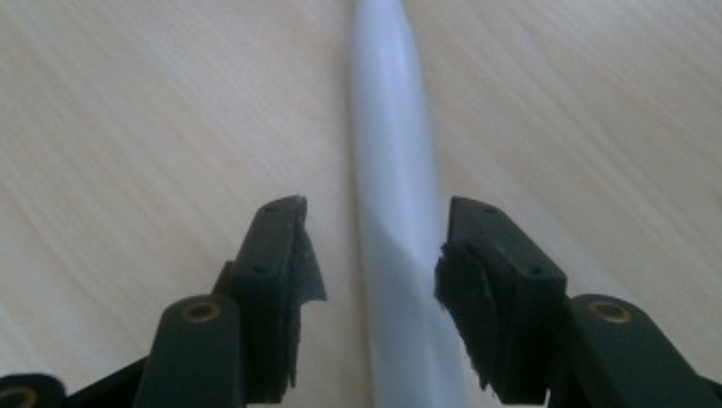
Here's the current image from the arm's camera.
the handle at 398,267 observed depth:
12 centimeters
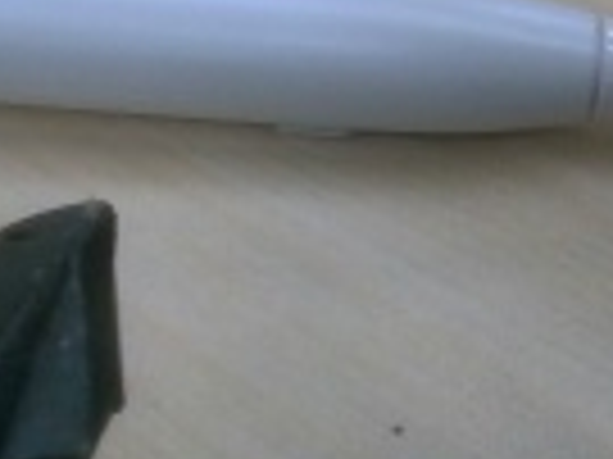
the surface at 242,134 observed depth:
16 centimeters
